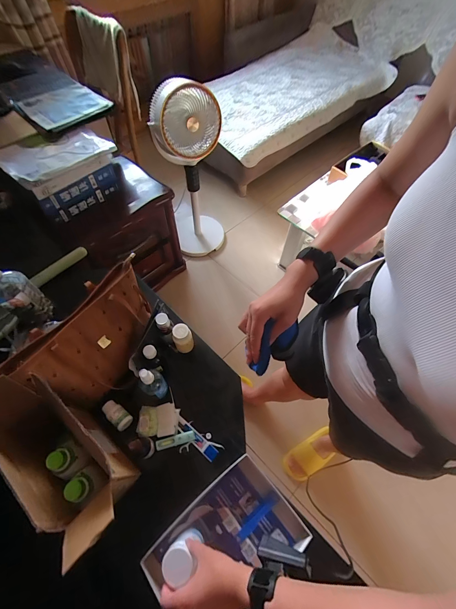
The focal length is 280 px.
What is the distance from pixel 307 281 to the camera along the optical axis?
43.1cm

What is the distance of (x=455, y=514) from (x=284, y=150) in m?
1.958

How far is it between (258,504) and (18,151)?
1.222m

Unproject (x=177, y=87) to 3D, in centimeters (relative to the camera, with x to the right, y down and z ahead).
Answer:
(-18.5, -80.0, 102.0)

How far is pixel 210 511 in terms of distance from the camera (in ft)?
1.967

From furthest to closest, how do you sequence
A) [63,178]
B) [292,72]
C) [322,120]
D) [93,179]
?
[292,72] > [322,120] > [93,179] > [63,178]

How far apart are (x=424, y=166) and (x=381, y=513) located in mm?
1326

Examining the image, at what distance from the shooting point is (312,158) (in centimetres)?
190.7

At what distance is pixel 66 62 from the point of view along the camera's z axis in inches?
57.69

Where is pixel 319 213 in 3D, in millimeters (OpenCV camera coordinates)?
(385, -385, 1166)

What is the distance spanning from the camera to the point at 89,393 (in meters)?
0.643

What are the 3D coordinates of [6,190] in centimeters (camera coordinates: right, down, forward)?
(-79.6, -41.0, 99.4)

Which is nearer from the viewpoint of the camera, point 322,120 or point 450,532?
point 450,532

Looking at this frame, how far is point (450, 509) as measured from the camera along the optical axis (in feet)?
3.447

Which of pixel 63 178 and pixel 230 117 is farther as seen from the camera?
pixel 230 117

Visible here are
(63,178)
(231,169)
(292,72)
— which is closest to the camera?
(63,178)

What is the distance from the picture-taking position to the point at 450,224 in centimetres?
21.0

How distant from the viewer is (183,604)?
0.360 m

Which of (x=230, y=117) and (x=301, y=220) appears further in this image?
(x=230, y=117)

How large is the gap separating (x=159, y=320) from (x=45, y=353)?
0.252 metres

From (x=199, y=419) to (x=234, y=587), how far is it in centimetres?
36.4

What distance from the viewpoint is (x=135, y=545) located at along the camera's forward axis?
22.74 inches

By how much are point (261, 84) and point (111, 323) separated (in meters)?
2.111
